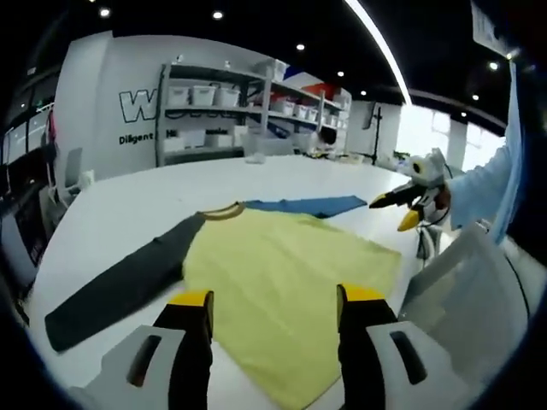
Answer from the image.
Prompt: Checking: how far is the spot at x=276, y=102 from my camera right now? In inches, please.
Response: Roughly 112.3 in from the viewpoint.

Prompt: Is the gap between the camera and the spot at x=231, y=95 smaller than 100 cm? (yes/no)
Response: No.

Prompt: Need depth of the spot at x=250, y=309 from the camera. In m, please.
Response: It's about 0.205 m away.

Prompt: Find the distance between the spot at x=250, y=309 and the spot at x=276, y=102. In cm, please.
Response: Best guess: 328.8 cm.

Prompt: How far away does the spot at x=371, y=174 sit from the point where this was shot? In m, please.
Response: It's 1.201 m away.

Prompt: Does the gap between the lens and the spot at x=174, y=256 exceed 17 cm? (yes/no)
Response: Yes.

